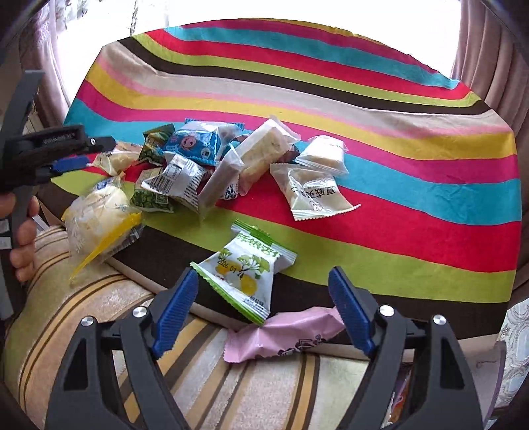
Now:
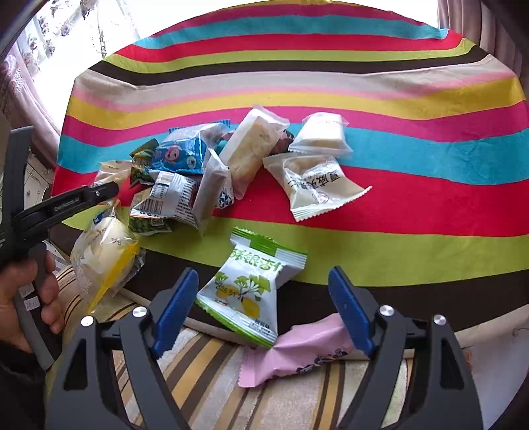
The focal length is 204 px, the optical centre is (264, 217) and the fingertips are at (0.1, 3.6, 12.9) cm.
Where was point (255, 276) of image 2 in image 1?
[257, 257]
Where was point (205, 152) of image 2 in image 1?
[219, 147]
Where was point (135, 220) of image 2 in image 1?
[140, 194]
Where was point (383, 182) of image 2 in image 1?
[369, 204]
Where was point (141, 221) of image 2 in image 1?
[146, 196]
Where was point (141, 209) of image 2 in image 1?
[151, 184]
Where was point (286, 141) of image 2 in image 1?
[292, 153]
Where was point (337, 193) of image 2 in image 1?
[330, 206]
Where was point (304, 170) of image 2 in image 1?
[305, 181]
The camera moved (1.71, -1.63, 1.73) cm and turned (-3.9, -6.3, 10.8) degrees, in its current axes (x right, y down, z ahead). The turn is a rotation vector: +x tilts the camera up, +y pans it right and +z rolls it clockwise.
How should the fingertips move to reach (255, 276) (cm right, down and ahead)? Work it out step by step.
In image 1: (257, 257)
Lens distortion: small
With the camera's turn undone = (257, 257) rotated by (3.9, 6.3, -10.8) degrees = (286, 241)
Shift in y = 241 - 276 = -35 px
Pixels from centre = 241 - 217 = 24 px
Depth = (focal length * move down - pixels from centre * move ahead) / shift = (204 * (-1.63) - 24 * 1.73) / (-35) = (-332.52 - 41.52) / (-35) = -374.04 / (-35) = 10.7 cm
Right of the camera = (x - centre x) * depth / focal length = (255 - 264) * 10.7 / 204 = -0.5 cm
Down from the camera = (y - centre y) * depth / focal length = (276 - 217) * 10.7 / 204 = 3.1 cm
From the fingertips = (right, down, depth) - fingertips = (-0.5, 3.1, 10.7) - (0.1, 3.6, 12.9) = (-0.6, -0.5, -2.2) cm
Between the fingers? maybe
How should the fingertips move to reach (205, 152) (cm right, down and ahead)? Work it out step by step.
In image 1: (219, 147)
Lens distortion: small
With the camera's turn undone = (219, 147) rotated by (3.9, 6.3, -10.8) degrees = (228, 141)
Shift in x = 228 - 205 = 23 px
Pixels from centre = 228 - 264 = -36 px
Depth = (focal length * move right - pixels from centre * move ahead) / shift = (204 * 1.71 - (-36) * 1.73) / 23 = (348.84 - (-62.28)) / 23 = 411.12 / 23 = 17.9 cm
Right of the camera ≈ -5.5 cm
Down from the camera ≈ -6.1 cm
From the fingertips = (right, down, depth) - fingertips = (-5.5, -6.1, 17.9) - (0.1, 3.6, 12.9) = (-5.6, -9.7, 5.0) cm
Between the fingers? no
